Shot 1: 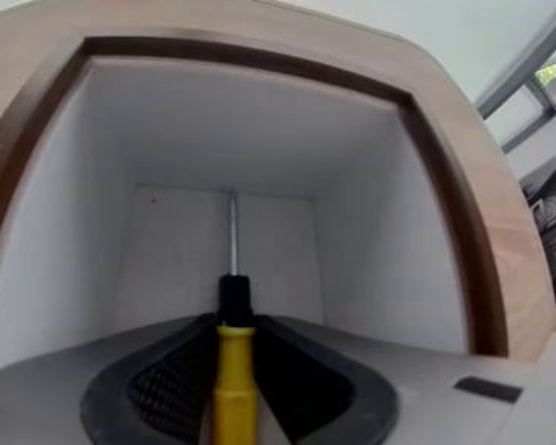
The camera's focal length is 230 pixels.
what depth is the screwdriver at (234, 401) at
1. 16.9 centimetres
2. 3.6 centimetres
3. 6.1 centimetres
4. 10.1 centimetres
4. 10.1 centimetres
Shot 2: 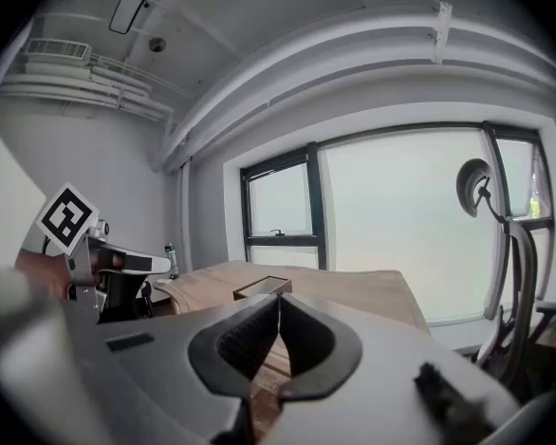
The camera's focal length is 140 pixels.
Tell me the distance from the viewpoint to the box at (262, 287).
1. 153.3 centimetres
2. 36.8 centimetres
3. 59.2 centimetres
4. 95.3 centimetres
3. 59.2 centimetres
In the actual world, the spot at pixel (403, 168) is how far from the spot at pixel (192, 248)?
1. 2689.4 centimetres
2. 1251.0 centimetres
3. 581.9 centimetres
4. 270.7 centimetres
4. 270.7 centimetres
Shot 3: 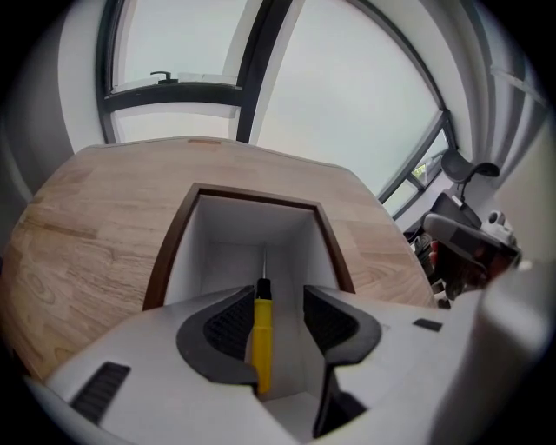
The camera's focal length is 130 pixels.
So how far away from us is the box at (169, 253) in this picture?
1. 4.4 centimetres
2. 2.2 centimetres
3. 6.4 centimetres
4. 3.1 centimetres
3. 6.4 centimetres
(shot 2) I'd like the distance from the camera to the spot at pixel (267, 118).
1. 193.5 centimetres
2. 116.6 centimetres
2. 116.6 centimetres
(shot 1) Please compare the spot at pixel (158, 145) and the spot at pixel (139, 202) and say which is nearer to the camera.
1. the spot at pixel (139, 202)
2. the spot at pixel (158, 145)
2. the spot at pixel (158, 145)
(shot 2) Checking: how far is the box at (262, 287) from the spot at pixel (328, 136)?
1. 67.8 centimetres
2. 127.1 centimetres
2. 127.1 centimetres
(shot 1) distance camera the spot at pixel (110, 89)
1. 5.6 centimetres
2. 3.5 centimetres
1. 5.6 centimetres
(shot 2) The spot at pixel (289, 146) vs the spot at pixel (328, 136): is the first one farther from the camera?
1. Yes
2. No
1. Yes
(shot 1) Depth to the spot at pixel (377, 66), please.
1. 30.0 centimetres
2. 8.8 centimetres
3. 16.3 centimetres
1. 30.0 centimetres
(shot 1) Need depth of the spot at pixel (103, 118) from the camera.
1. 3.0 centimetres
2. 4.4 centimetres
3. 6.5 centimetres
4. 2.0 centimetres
3. 6.5 centimetres
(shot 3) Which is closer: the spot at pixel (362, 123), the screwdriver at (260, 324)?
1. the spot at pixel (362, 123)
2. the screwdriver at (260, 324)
2. the screwdriver at (260, 324)
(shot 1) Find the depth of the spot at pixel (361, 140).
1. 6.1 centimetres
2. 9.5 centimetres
2. 9.5 centimetres
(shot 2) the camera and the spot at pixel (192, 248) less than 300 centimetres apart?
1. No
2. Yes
2. Yes
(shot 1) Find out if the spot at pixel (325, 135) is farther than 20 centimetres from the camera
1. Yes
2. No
2. No
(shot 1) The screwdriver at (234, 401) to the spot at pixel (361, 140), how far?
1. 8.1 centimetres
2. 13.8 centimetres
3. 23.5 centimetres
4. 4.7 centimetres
2. 13.8 centimetres
